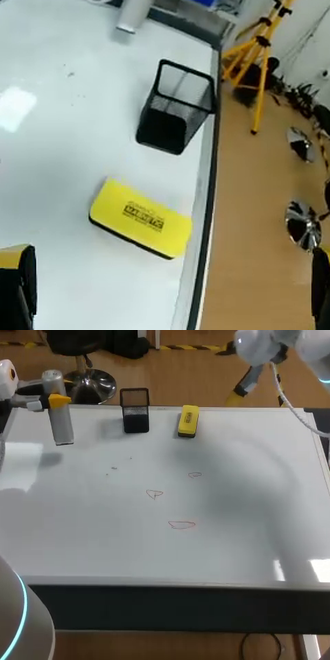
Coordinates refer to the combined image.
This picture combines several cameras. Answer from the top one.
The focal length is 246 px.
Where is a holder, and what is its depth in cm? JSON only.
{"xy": [176, 106], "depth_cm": 28.6}
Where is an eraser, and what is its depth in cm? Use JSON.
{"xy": [141, 219], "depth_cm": 25.0}
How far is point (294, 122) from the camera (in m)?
2.17
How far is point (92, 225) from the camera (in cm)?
25.2
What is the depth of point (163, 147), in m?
0.35
